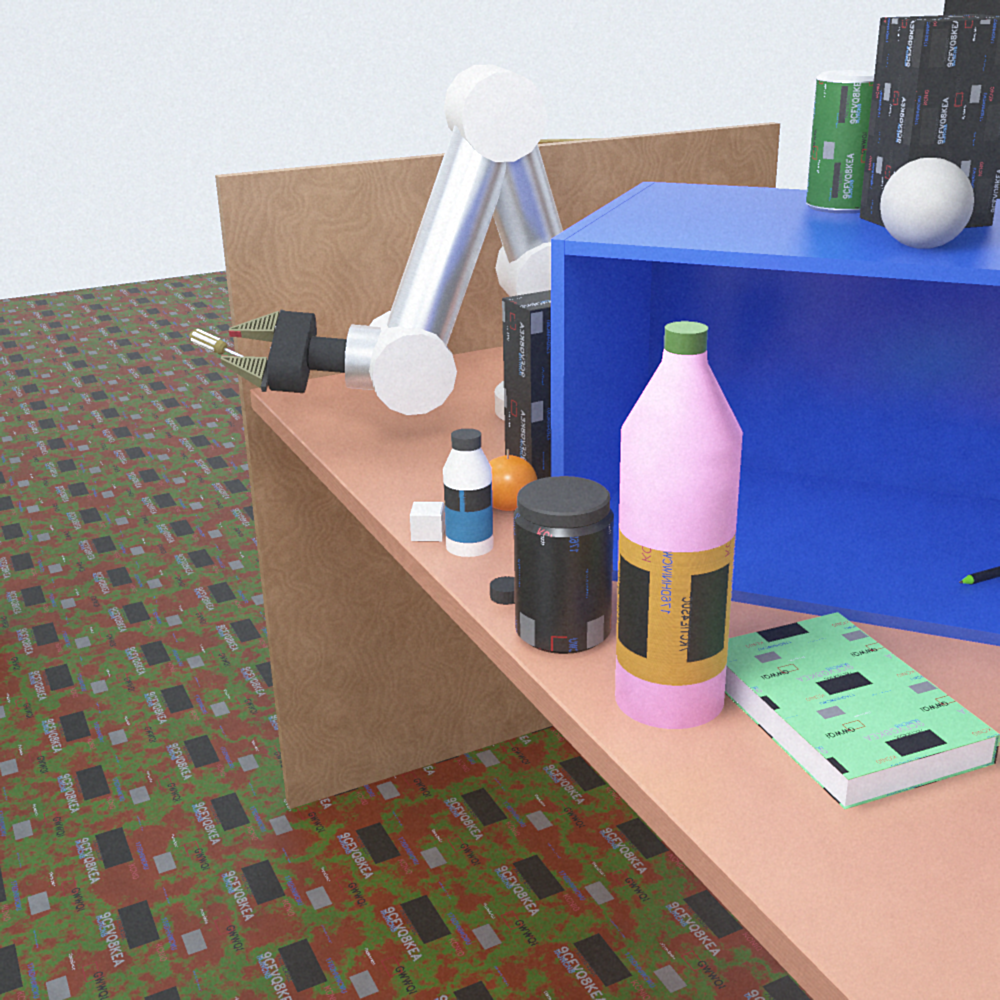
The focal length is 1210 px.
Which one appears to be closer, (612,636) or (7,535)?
(612,636)

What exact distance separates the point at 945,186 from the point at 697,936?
117.0 centimetres

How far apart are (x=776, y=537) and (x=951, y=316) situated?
291 mm

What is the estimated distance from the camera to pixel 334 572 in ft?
6.164

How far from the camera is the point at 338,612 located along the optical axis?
6.262 ft

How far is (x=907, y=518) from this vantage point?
1256mm

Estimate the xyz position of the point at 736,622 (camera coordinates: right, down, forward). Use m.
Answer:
(0.214, 0.111, 1.093)

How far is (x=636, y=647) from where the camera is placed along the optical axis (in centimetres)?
93.1

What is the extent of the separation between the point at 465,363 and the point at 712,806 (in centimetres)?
104.4

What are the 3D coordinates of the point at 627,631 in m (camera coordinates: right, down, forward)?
(0.098, 0.102, 0.935)

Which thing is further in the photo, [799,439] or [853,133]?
[799,439]

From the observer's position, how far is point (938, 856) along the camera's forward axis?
809mm

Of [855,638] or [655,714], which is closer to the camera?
[655,714]

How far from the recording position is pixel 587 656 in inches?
41.17

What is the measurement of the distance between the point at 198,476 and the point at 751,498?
2267mm

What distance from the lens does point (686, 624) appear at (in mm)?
907

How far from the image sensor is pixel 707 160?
1915 millimetres

